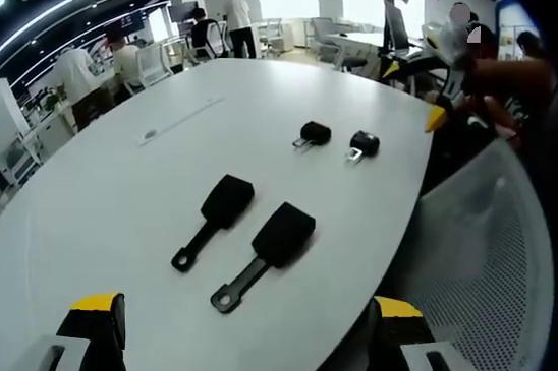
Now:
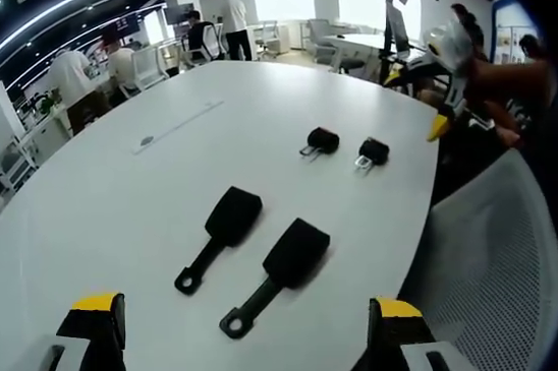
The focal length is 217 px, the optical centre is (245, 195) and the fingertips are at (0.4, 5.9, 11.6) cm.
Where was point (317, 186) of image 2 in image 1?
[307, 175]
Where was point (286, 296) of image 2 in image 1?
[273, 274]
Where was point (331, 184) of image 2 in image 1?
[321, 173]
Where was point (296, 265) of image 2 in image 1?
[283, 246]
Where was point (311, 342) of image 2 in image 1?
[295, 318]
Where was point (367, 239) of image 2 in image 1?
[353, 224]
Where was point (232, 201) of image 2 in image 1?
[226, 188]
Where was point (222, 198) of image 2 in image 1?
[217, 185]
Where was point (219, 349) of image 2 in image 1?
[209, 324]
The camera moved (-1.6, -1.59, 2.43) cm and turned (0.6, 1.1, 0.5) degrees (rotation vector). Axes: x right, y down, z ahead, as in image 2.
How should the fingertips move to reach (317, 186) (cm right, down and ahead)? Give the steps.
Match in image 1: (307, 175)
Lens distortion: small
With the camera's turn undone = (307, 175) rotated by (-0.6, -1.1, -0.5) degrees = (302, 177)
Parallax in x = 302 - 317 = -15 px
Pixels from centre = 302 - 245 = 57 px
Depth = (focal length * move right - pixels from centre * move ahead) / parallax = (217 * (-1.6) - 57 * 2.43) / (-15) = (-347.2 - 138.51) / (-15) = -485.71 / (-15) = 32.4 cm
Right of the camera ~ 11.2 cm
Down from the camera ~ -1.4 cm
Offset = (right, down, depth) - fingertips = (11.2, -1.4, 32.4) - (0.4, 5.9, 11.6) = (10.8, -7.3, 20.8) cm
Would the fingertips close on that exact spot? no
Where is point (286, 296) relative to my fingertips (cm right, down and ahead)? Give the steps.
Match in image 1: (273, 274)
Lens distortion: too large to triangulate
Estimated depth ~ 22.1 cm
Right of the camera ~ 4.6 cm
Down from the camera ~ 11.3 cm
Offset = (right, down, depth) - fingertips = (4.6, 11.3, 22.1) - (0.4, 5.9, 11.6) = (4.2, 5.4, 10.5) cm
Would the fingertips close on that exact spot? no
